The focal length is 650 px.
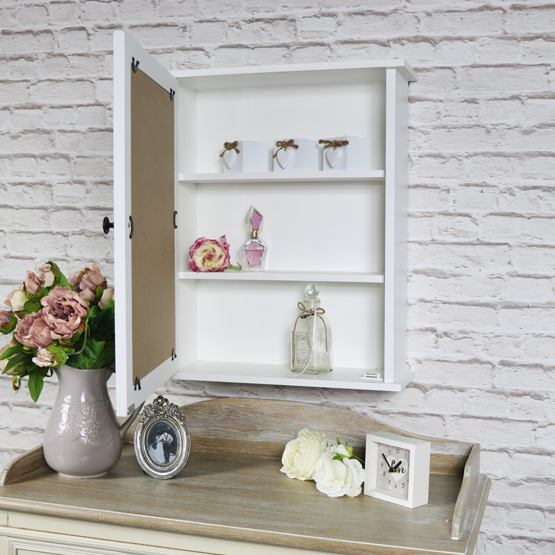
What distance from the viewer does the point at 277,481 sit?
5.19ft

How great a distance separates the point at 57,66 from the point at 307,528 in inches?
61.5

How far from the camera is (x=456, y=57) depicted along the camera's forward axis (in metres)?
1.75

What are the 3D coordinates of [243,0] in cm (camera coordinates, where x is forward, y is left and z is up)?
(189, 10, 81)

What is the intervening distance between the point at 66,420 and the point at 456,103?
130 cm

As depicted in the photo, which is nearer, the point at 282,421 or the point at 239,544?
the point at 239,544

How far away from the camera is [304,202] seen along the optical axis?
1854 millimetres

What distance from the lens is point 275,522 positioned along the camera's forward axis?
4.41ft

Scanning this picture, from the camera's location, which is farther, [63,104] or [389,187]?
[63,104]

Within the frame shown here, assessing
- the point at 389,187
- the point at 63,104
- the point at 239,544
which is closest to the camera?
the point at 239,544

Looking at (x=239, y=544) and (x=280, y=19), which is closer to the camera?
(x=239, y=544)

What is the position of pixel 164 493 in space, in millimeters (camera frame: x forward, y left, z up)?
(1488, 260, -495)

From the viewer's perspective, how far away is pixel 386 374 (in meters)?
1.64

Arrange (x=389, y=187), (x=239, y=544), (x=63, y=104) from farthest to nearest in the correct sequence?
1. (x=63, y=104)
2. (x=389, y=187)
3. (x=239, y=544)

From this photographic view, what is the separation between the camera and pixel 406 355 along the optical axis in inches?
72.1

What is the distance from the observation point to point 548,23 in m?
1.69

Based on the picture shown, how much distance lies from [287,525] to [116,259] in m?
0.65

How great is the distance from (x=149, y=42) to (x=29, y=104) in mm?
441

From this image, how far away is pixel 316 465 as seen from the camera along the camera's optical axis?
5.10 ft

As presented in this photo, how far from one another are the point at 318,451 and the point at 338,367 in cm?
31

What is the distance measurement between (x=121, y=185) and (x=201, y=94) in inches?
26.6

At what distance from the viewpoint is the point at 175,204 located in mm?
1750

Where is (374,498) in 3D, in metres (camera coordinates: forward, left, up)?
(1.49, -0.22, -0.51)
